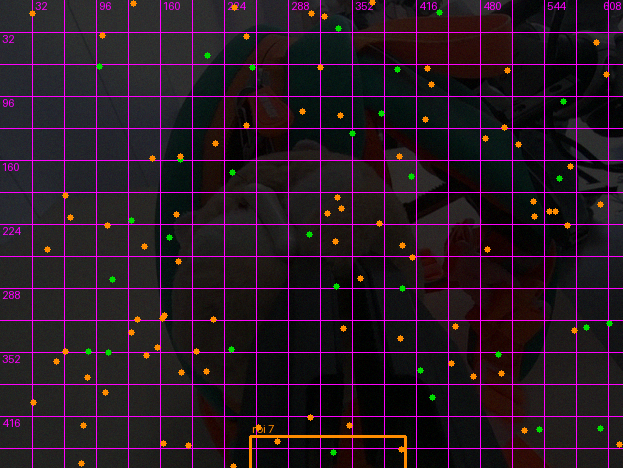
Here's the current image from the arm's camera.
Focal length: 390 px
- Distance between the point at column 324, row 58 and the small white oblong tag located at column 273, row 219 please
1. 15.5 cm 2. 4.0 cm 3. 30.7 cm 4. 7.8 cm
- 4
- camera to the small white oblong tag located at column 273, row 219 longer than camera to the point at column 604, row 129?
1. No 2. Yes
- 1
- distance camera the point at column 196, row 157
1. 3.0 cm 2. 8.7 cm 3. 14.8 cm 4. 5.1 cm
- 3
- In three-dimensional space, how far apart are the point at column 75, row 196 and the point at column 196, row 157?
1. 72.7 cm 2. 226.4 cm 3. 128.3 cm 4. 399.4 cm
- 1
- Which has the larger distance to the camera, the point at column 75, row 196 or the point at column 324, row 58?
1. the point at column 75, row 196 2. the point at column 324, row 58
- 1
